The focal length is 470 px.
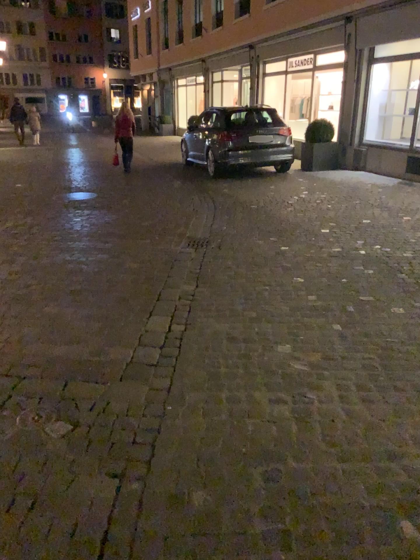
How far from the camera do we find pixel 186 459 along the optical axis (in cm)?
188

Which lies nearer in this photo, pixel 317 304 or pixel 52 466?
pixel 52 466

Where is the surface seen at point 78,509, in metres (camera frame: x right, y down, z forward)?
(-0.46, 0.84, 1.65)

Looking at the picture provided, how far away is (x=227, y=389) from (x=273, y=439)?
438 mm

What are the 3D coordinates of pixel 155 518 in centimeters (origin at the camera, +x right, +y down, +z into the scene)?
(-19, 85, 162)

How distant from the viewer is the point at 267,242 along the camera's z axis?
493 cm

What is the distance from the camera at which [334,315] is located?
10.4ft

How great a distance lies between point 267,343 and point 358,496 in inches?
48.3

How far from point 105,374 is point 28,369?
16.4 inches

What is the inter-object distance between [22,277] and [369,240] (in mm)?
3397

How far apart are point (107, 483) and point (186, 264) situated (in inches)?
105

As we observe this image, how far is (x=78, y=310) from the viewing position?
3246mm

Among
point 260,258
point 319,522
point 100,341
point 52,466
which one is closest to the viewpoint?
point 319,522

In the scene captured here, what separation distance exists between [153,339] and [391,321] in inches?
61.0

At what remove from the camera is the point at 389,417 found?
2.06 m

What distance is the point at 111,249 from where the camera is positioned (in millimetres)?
4668

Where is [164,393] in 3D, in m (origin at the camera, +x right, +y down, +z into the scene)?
(-0.23, 0.60, 2.33)

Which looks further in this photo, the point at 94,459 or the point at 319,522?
the point at 94,459

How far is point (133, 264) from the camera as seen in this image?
4.24 meters

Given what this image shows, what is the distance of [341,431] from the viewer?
1990 mm

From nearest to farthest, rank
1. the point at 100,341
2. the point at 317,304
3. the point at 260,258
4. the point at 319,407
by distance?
the point at 319,407, the point at 100,341, the point at 317,304, the point at 260,258

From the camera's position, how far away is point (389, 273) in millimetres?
3928
